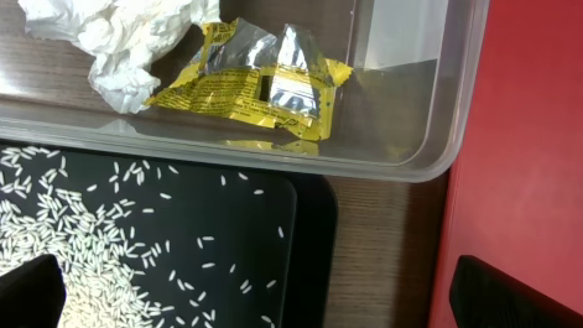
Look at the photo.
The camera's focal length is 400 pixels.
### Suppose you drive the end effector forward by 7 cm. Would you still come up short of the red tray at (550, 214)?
yes

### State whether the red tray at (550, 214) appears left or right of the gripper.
right

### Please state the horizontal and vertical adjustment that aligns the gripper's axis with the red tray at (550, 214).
right 20.3 cm and down 10.1 cm

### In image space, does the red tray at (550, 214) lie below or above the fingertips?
above

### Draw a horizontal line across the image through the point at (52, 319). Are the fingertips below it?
no

